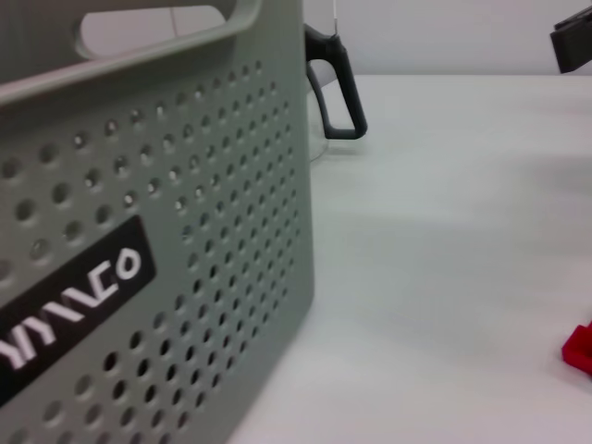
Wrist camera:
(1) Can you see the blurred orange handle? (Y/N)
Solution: N.
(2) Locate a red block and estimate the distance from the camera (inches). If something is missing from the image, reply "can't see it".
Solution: [580, 347], 9.9 inches
